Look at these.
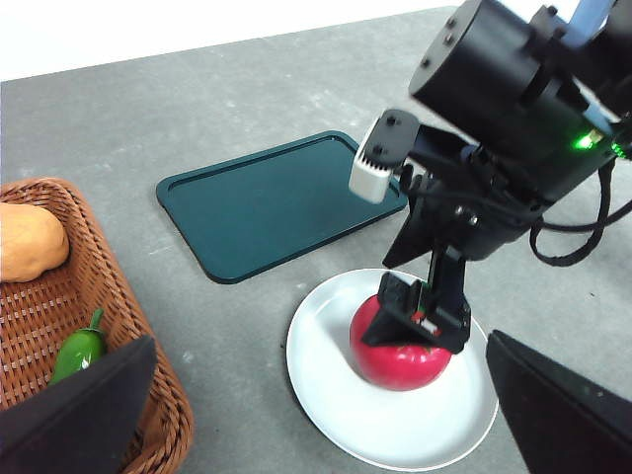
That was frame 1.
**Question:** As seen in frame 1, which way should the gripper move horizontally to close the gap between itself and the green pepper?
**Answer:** left

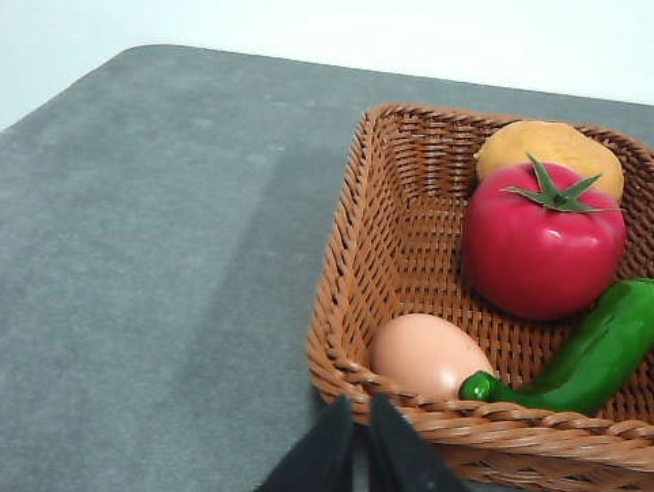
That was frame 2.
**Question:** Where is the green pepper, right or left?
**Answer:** right

